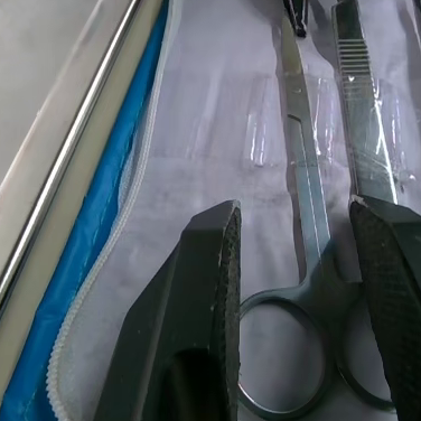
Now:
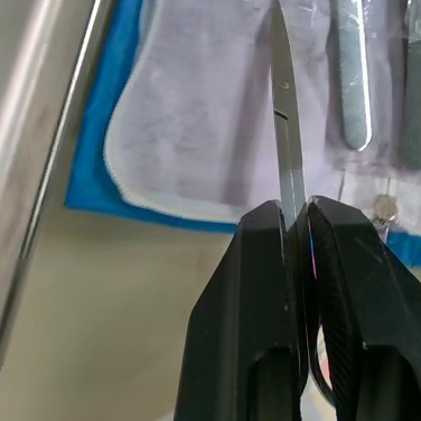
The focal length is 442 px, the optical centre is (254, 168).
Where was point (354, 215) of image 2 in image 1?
on the gripper
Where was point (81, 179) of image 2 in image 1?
[9, 415]
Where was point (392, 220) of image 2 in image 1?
out of view
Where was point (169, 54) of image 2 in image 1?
[154, 225]
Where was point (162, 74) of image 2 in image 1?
[144, 252]
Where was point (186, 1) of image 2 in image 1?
[176, 163]
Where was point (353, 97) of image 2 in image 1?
hidden
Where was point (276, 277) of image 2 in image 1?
on the gripper
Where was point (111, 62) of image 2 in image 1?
[76, 241]
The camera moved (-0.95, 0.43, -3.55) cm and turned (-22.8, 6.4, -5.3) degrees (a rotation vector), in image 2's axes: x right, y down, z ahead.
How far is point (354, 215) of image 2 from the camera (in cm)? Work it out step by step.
In image 1: it moves with the camera, so can't triangulate
Estimated depth ~ 8.4 cm
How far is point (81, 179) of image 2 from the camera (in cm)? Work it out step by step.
In image 1: (9, 415)
Lens distortion: too large to triangulate
Estimated depth ~ 12.1 cm
